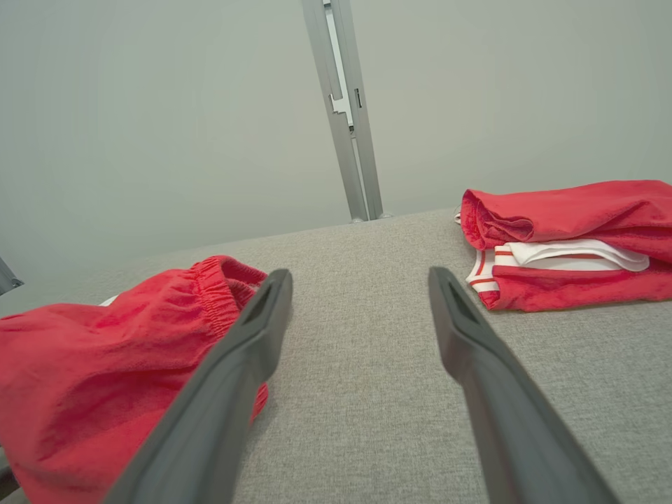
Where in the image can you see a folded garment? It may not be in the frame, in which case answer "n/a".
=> x=614, y=241
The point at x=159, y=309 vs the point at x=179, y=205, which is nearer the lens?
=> point at x=159, y=309
